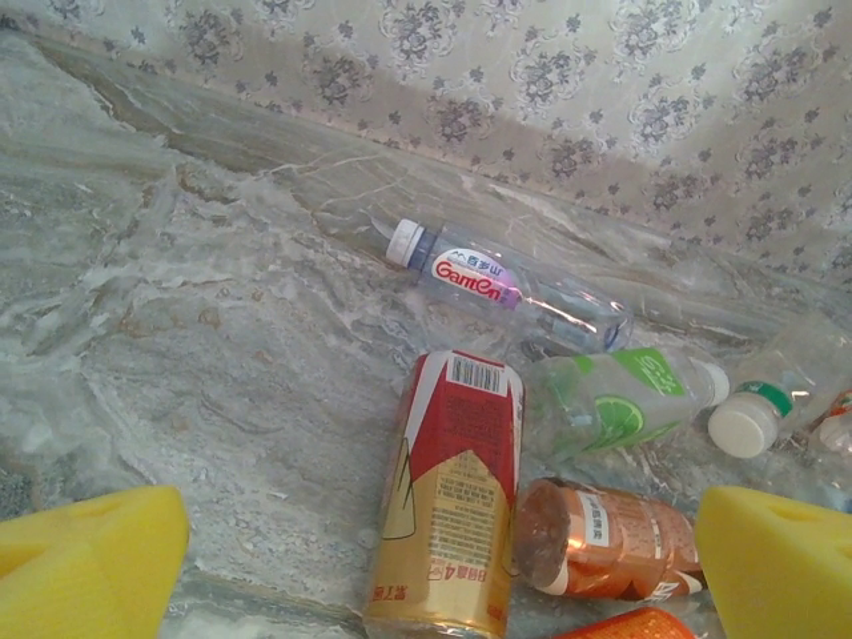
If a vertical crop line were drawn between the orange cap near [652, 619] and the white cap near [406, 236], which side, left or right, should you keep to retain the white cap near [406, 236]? left
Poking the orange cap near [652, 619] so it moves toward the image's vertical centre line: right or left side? right
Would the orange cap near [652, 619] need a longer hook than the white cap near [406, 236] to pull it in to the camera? no
